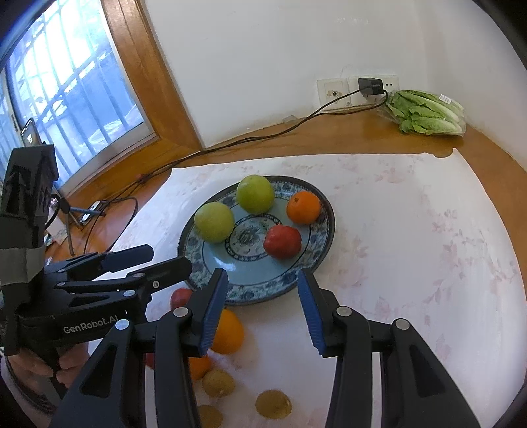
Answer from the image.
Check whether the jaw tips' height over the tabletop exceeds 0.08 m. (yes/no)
No.

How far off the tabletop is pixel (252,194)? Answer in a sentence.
Relative to the tabletop, the height of pixel (252,194) is 0.038 m.

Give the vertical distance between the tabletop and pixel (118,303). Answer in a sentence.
Pixel (118,303) is 0.103 m above the tabletop.

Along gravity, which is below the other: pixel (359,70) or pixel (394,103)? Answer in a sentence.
The one that's lower is pixel (394,103).

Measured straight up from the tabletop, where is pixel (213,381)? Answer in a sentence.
Measured up from the tabletop, pixel (213,381) is at 0.020 m.

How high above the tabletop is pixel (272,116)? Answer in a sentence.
Relative to the tabletop, the height of pixel (272,116) is 0.025 m.

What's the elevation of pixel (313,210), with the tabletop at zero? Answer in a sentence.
Pixel (313,210) is 0.027 m above the tabletop.

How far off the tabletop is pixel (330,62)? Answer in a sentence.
Measured up from the tabletop, pixel (330,62) is at 0.139 m.

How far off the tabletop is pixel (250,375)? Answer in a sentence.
Relative to the tabletop, the height of pixel (250,375) is 0.000 m.

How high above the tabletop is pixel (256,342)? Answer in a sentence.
Pixel (256,342) is 0.000 m above the tabletop.

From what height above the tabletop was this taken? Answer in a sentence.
The camera is 0.164 m above the tabletop.

